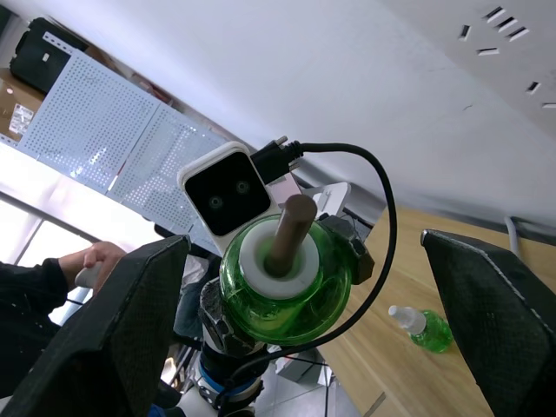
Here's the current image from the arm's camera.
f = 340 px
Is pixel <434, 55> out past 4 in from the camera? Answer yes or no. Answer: Yes.
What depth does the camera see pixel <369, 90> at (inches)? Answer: Around 13.6 in.
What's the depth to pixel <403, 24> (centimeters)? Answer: Around 23.3 cm.
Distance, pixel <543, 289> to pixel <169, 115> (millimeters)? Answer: Around 1535 mm.
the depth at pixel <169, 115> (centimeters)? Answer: Around 145.4 cm.
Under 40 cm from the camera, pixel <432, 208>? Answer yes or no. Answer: No.
